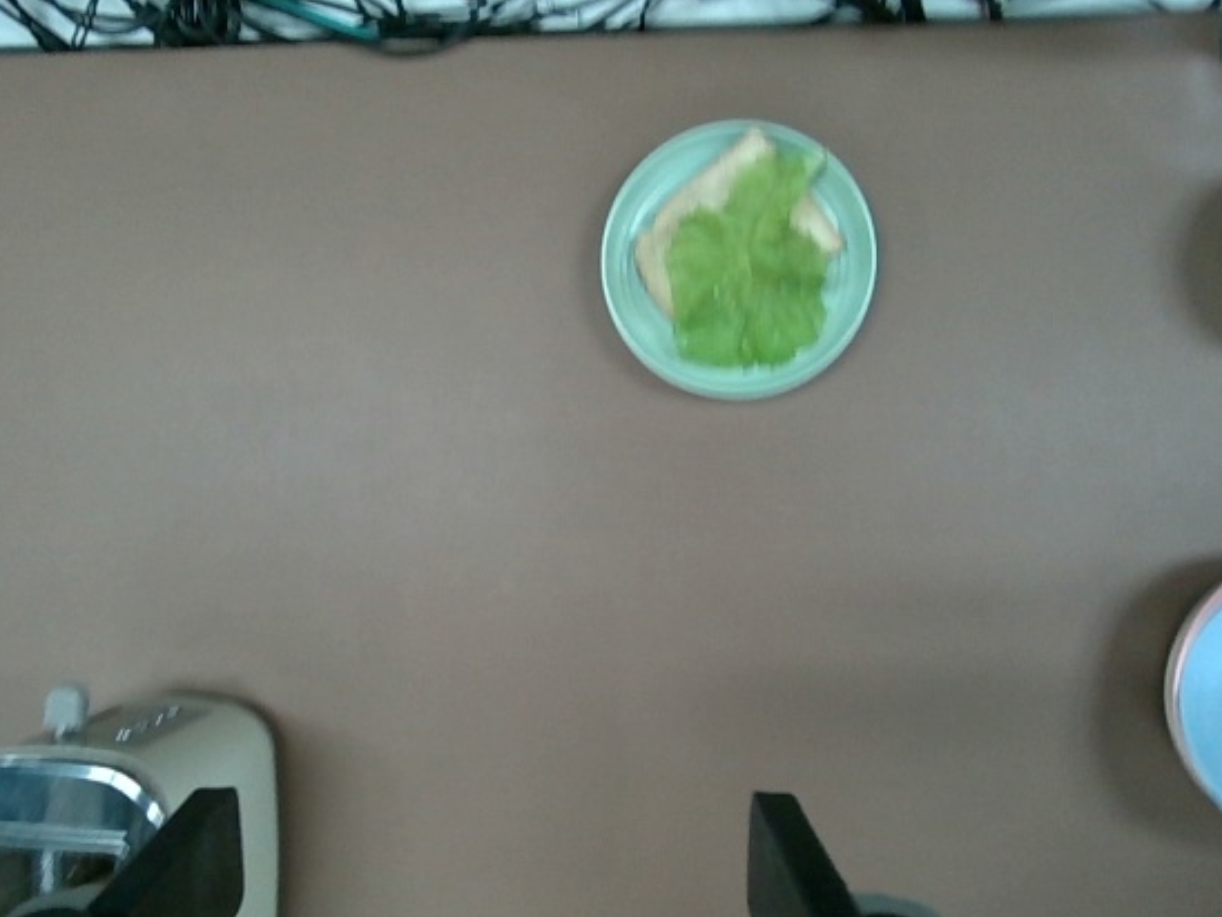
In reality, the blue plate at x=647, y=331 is 8 inches wide.
